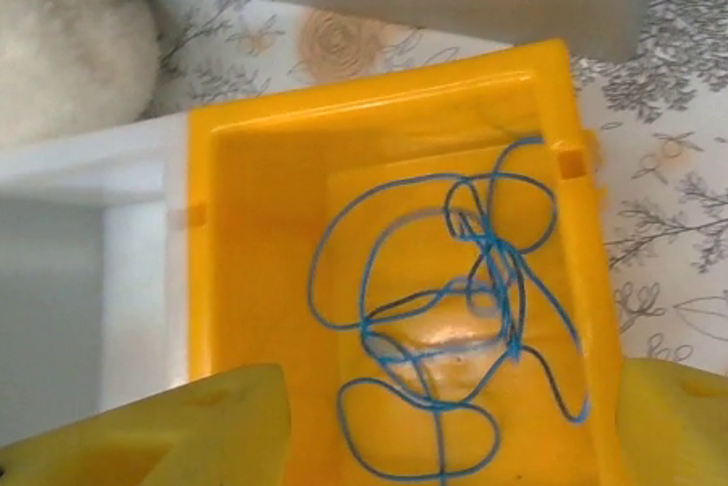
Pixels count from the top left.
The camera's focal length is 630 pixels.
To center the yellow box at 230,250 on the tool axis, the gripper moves 7 cm left and 4 cm down.
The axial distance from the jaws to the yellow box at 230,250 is 10 cm.
